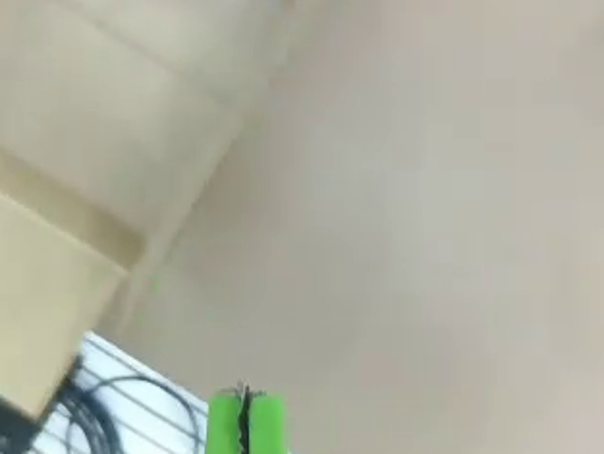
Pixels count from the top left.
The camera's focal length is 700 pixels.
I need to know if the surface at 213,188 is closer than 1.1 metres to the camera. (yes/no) Yes.
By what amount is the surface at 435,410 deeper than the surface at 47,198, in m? 0.106 metres.
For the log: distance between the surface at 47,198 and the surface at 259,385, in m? 0.230 metres.
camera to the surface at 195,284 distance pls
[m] 0.550 metres.
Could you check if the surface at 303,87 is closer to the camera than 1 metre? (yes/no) Yes.
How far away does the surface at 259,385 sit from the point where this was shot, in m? 0.566 metres.
